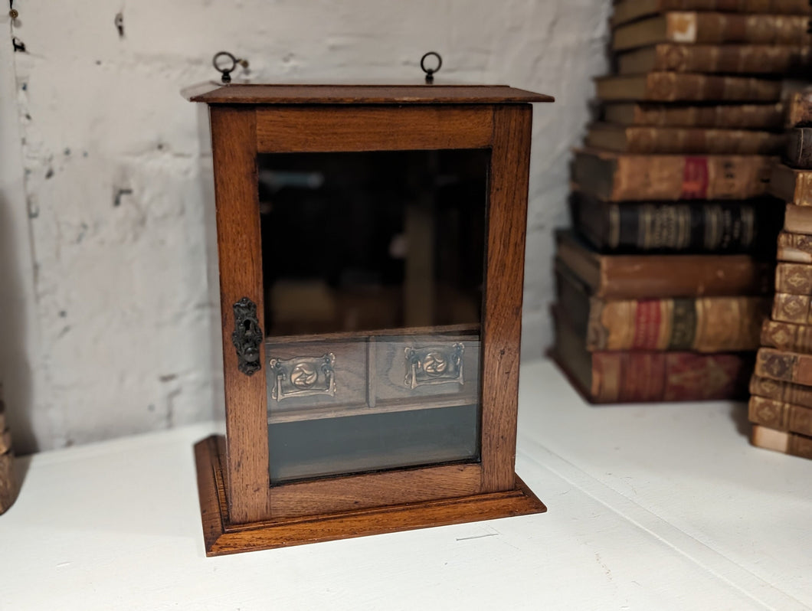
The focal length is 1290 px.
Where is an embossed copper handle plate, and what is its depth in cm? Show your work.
Position in the image: (302, 377)
Edge pixels: (273, 382), (335, 371)
Size in pixels = √((335 − 273)² + (382 − 371)²) = 63 px
Real size ≈ 5.3 cm
Depth = focal length × real size ÷ size in pixels = 1290 × 5.3 ÷ 63 = 108.5 cm
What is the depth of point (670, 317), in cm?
135.9
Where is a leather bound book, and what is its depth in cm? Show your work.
Position in the image: (663, 272)
Edge pixels: (558, 258), (771, 281)
Size in pixels = √((771 − 558)² + (281 − 258)²) = 214 px
Real size ≈ 22.6 cm
Depth = focal length × real size ÷ size in pixels = 1290 × 22.6 ÷ 214 = 136.2 cm
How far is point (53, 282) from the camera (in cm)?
127.2
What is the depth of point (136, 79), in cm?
126.1
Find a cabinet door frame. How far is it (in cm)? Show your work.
Position in the image: (245, 282)
Edge pixels: (355, 508), (381, 106)
Size in pixels = √((381 − 355)² + (508 − 106)²) = 403 px
Real size ≈ 33.7 cm
Depth = focal length × real size ÷ size in pixels = 1290 × 33.7 ÷ 403 = 107.9 cm
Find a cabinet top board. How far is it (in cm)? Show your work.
Position in the image: (356, 94)
Edge pixels: (184, 94), (551, 97)
Size in pixels = √((551 − 184)² + (97 − 94)²) = 367 px
Real size ≈ 29.7 cm
Depth = focal length × real size ÷ size in pixels = 1290 × 29.7 ÷ 367 = 104.4 cm
